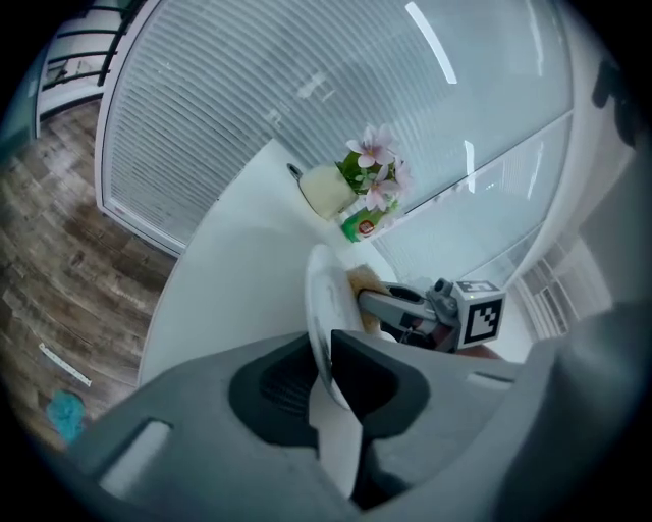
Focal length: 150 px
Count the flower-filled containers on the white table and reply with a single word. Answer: One
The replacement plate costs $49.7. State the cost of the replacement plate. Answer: The replacement plate costs $49.7.
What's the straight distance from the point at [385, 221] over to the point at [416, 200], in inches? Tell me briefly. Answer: 15.4 inches or so.
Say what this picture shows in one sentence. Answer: A gripper holds a white plate upright over a white table while a second gripper with a black-and-white marker cube presses a tan, fuzzy object near it.
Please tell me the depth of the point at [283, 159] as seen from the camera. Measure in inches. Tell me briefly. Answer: Close to 11.1 inches.
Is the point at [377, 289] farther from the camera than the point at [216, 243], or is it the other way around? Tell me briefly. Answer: The point at [377, 289] is more distant.
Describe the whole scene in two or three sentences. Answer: A gripper in the foreground holds a white plate, and another gripper holds a tan, fuzzy object beside it. Behind them, a cream container of pink flowers and a green item sit on a white table next to a ribbed glass partition. The floor on the left is brown wood-look planking with a teal object lying on it.
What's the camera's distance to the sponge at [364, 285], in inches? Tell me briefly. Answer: 8.0 inches.
